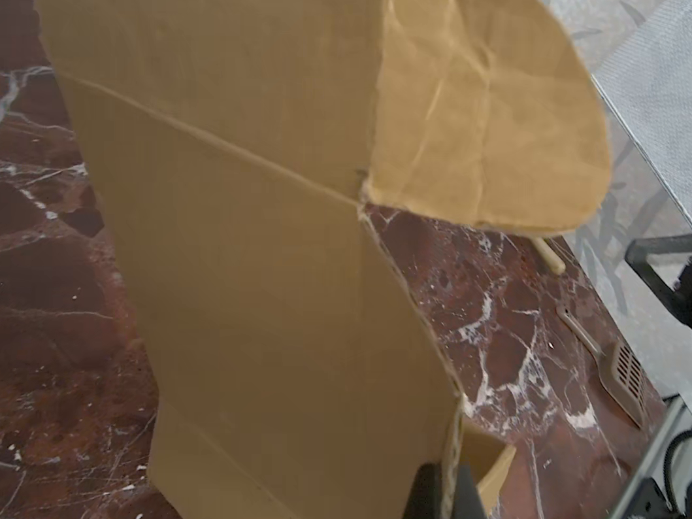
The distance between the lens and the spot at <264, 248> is 104 millimetres.
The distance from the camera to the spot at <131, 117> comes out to 113 millimetres.
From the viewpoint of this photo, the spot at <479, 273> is 563 millimetres away.
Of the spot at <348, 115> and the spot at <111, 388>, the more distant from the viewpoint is the spot at <111, 388>.
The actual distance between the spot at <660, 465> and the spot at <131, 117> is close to 713 millimetres.
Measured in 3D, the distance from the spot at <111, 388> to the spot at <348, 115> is 316 millimetres.
